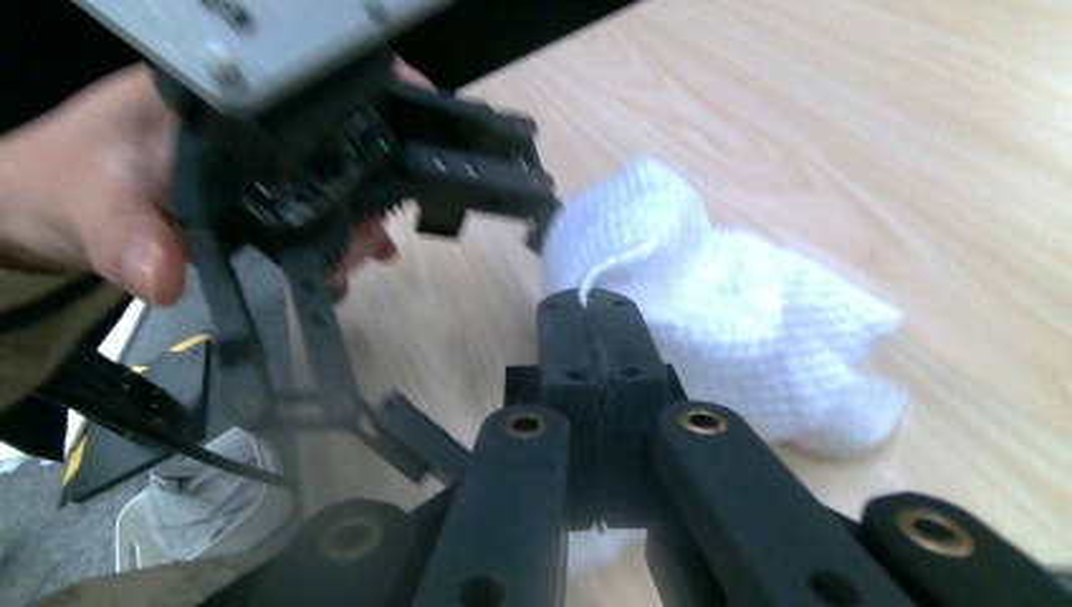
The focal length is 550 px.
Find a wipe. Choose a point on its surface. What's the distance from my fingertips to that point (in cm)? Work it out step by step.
Where the fingertips would meet: at (577, 345), depth ≈ 11.2 cm
Wipe: at (744, 335), depth ≈ 13.7 cm
Ahead = object depth − fingertip depth = 13.7 − 11.2 = 2.5 cm
Right of the fingertips ≈ 4.4 cm
Down from the fingertips ≈ -0.1 cm
Distance = √(ahead² + right² + down²) = √(2.5² + 4.4² + (-0.1)²) = 5.1 cm
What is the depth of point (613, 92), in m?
0.345
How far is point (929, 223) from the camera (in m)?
0.217
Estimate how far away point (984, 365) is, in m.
0.177
